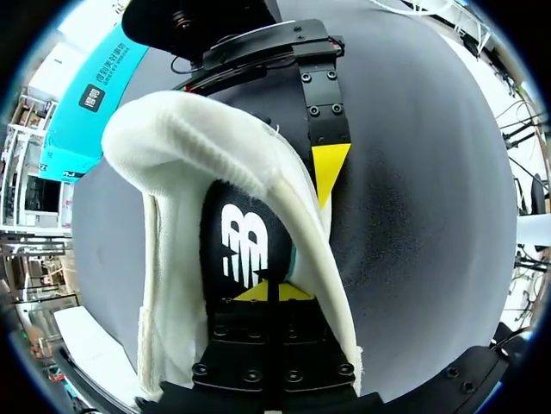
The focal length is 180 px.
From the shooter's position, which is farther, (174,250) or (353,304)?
(353,304)

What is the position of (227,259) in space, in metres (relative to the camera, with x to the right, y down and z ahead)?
(-0.031, 0.032, 0.116)

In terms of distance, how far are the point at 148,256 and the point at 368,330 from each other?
0.163m

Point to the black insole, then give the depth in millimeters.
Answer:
(244,232), 114 millimeters

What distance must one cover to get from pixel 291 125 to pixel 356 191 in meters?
0.075

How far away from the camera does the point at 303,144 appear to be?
0.442 ft

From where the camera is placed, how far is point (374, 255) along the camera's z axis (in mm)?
117

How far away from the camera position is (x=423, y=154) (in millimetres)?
110

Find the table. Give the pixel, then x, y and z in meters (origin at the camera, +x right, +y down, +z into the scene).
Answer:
[421, 216], at (0.116, 0.004, 0.109)

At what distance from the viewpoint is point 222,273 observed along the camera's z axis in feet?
0.378

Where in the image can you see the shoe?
[199, 146]

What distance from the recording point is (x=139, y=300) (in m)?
0.176

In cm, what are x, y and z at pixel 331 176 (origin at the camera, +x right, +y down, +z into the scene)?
(2.9, -1.8, 8.9)

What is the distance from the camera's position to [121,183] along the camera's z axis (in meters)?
0.194

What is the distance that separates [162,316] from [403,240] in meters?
0.161

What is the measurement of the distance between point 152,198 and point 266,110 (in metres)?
0.124

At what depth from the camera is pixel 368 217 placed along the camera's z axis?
120mm

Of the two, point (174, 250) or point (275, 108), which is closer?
point (174, 250)

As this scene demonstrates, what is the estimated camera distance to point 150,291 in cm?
6.2

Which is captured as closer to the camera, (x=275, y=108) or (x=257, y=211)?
(x=257, y=211)
